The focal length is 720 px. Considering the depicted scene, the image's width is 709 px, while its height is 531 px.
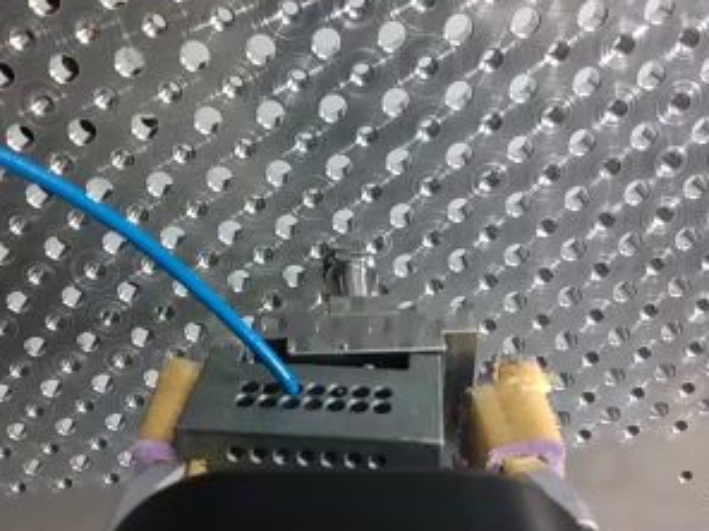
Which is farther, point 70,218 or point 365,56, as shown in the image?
point 70,218

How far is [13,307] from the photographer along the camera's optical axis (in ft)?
0.859

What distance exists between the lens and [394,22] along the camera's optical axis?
21.8 cm

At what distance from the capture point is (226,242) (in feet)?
0.824

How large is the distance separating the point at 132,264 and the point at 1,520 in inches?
5.83

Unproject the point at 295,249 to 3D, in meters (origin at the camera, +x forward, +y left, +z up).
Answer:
(0.254, 0.021, 0.005)

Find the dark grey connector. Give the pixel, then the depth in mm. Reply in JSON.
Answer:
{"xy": [312, 414], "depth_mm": 109}

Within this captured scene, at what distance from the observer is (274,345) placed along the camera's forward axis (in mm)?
125

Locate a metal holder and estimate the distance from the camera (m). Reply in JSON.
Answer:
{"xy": [365, 324], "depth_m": 0.126}

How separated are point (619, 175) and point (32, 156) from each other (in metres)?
0.194

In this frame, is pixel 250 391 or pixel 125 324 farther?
pixel 125 324

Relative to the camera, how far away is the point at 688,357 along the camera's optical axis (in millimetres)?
285

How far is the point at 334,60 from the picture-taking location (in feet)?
0.731

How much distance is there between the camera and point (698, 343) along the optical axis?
283 mm

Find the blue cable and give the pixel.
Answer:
(75, 197)

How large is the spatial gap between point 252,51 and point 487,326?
131 mm

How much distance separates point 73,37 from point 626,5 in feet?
0.542

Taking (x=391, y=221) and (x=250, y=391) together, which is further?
(x=391, y=221)

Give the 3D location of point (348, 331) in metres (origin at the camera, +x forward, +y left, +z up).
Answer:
(0.125, 0.001, -0.011)

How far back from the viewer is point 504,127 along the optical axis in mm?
236
